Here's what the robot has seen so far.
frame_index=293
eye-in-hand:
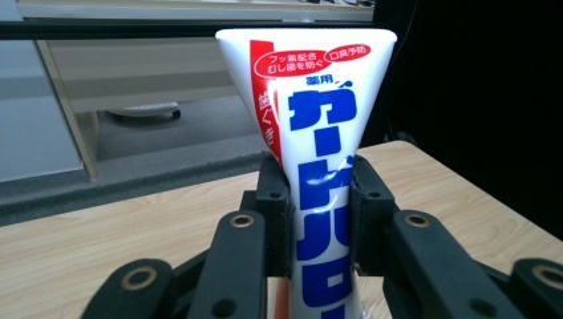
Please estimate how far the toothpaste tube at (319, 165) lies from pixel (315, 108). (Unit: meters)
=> 0.017
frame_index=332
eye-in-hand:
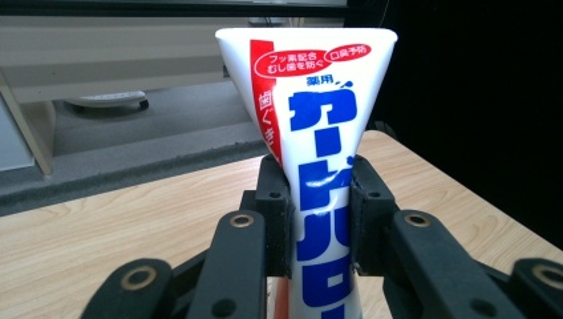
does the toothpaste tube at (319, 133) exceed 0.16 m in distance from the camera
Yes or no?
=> no
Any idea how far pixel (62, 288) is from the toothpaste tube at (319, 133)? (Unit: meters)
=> 0.295
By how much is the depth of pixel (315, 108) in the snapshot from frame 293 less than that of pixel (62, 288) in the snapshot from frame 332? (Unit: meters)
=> 0.173
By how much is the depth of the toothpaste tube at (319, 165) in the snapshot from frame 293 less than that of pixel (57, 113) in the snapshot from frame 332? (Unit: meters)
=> 1.557
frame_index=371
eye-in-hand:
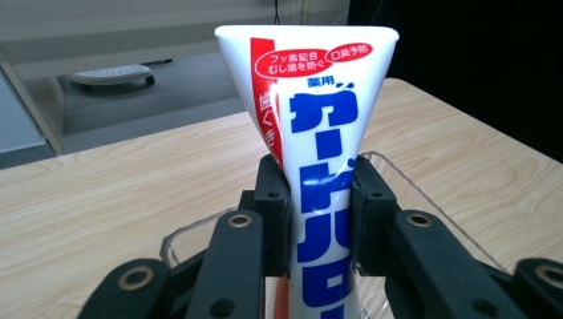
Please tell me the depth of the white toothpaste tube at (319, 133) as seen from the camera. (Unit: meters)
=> 0.083
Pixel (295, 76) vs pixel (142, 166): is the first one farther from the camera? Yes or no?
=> no
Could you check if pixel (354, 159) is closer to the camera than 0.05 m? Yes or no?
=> no
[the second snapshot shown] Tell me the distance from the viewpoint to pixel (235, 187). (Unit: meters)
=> 0.380
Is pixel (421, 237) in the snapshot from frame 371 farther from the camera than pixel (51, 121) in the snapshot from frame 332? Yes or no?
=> no
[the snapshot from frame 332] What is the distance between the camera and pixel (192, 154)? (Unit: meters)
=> 1.450
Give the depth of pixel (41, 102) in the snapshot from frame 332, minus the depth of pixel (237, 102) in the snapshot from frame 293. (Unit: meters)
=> -0.803
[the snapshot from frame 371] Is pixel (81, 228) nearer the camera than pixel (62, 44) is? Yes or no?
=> yes
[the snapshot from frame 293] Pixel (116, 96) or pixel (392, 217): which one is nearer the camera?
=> pixel (392, 217)
